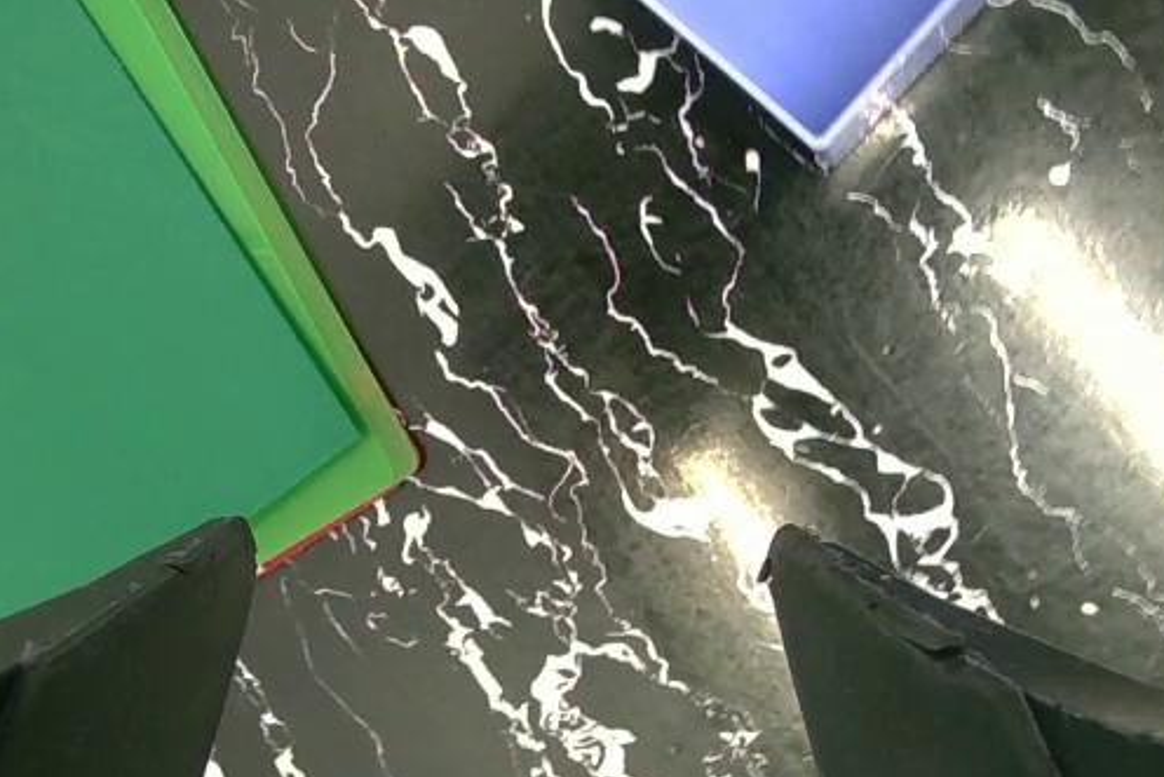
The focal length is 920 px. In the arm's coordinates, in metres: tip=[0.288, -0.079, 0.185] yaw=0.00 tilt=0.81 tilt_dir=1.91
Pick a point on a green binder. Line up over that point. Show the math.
Green binder: pixel (64, 346)
Spot straight below the gripper: (689, 422)
Gap right in the image ≈ -0.246 m
Gap up in the image ≈ 0.021 m
Image right, in the arm's axes = (cos(yaw), sin(yaw)) = (cos(0.00), sin(0.00)) = (1.000, 0.000)
Image up, in the arm's axes = (-sin(yaw), cos(yaw)) = (0.000, 1.000)
Move = gap right · image right + gap up · image up = -0.246 · (1.000, 0.000) + 0.021 · (0.000, 1.000) = (-0.246, 0.021) m
Target = tip + move = (0.288, -0.079) + (-0.246, 0.021) = (0.042, -0.058) m
Length of the move = √((-0.246)² + 0.021²) = 0.247 m
Lined up before the move (within 0.02 m)? 0.247 ≥ 0.02, so no
